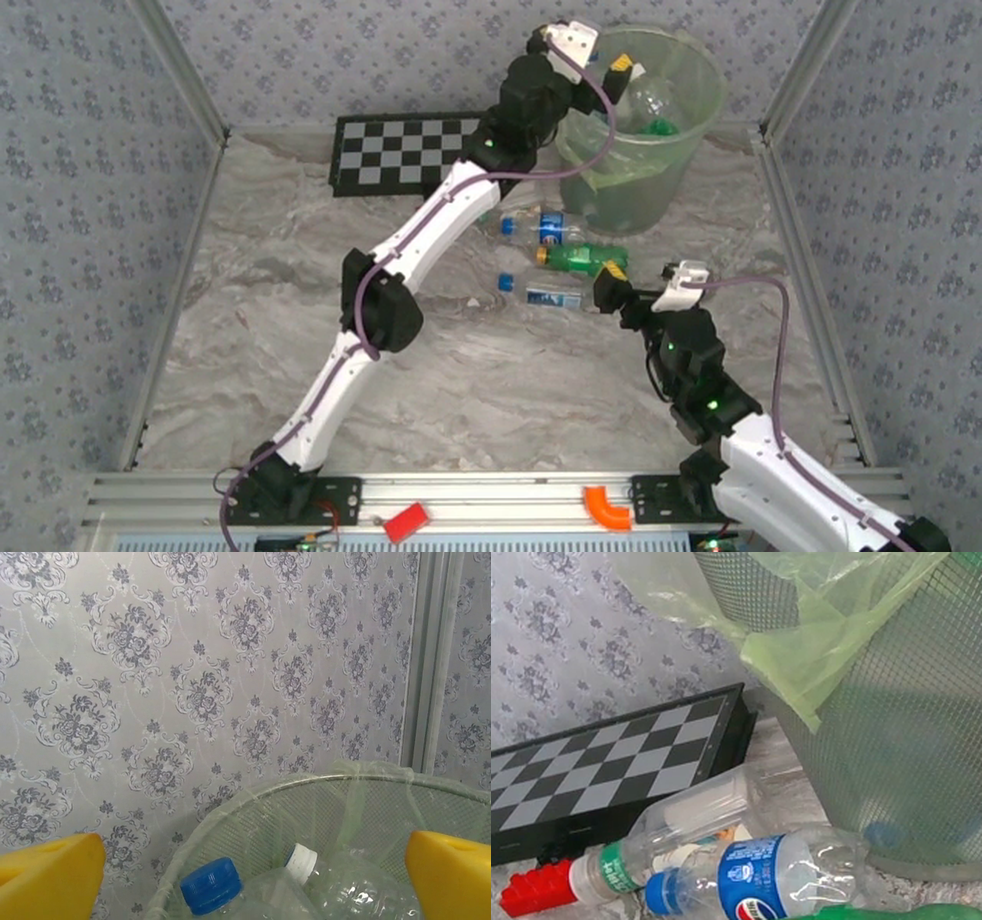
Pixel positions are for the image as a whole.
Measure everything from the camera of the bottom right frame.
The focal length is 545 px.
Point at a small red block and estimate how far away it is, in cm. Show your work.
Pixel: (536, 891)
Opposite edges: (532, 870), (542, 910)
Size in pixels = sqrt((542 - 532)^2 + (910 - 870)^2) = 41 px
Physical size ≈ 3.5 cm
Distance from the camera = focal length * physical size / size in pixels = 545 * 3.5 / 41 = 46.5 cm
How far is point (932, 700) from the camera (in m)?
0.256
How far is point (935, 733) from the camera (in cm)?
27.0
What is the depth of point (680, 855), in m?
0.385
